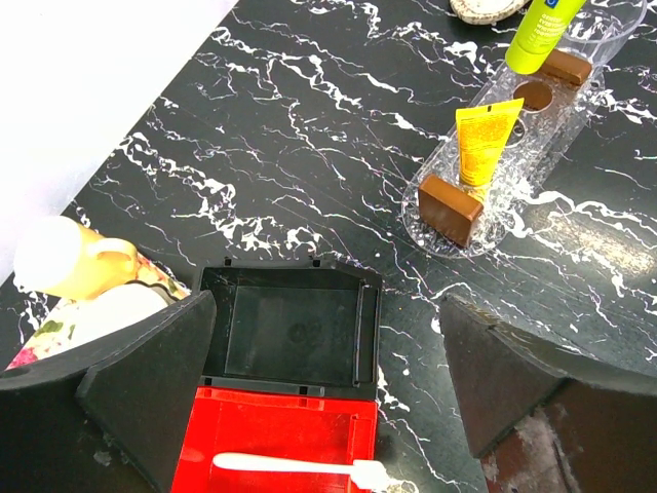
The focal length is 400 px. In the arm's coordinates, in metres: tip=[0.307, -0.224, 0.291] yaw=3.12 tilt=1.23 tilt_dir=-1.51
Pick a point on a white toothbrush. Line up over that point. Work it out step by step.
White toothbrush: pixel (368, 475)
Going straight down, the gripper lands at: (389, 362)
Gap right in the picture ≈ -0.017 m
Gap up in the picture ≈ -0.095 m
Picture right, in the arm's axes = (cos(yaw), sin(yaw)) = (cos(3.12), sin(3.12)) = (-1.000, 0.022)
Picture up, in the arm's axes = (-sin(yaw), cos(yaw)) = (-0.022, -1.000)
Move = gap right × picture right + gap up × picture up = -0.017 × (-1.000, 0.022) + (-0.095) × (-0.022, -1.000) = (0.019, 0.095) m
New position = tip + move = (0.307, -0.224) + (0.019, 0.095) = (0.326, -0.129) m
Length of the move = √(0.019² + 0.095²) = 0.097 m
Lined up before moving (within 0.02 m)? 0.097 ≥ 0.02, so no
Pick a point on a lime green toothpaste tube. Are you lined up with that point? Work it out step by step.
Lime green toothpaste tube: pixel (548, 17)
Going straight down, the gripper lands at: (389, 362)
Gap right in the picture ≈ 0.130 m
Gap up in the picture ≈ 0.202 m
Picture right, in the arm's axes = (cos(yaw), sin(yaw)) = (cos(3.12), sin(3.12)) = (-1.000, 0.022)
Picture up, in the arm's axes = (-sin(yaw), cos(yaw)) = (-0.022, -1.000)
Move = gap right × picture right + gap up × picture up = 0.130 × (-1.000, 0.022) + 0.202 × (-0.022, -1.000) = (-0.134, -0.199) m
New position = tip + move = (0.307, -0.224) + (-0.134, -0.199) = (0.173, -0.423) m
Length of the move = √((-0.134)² + (-0.199)²) = 0.240 m
Lined up (within 0.02 m)? 0.240 ≥ 0.02, so no
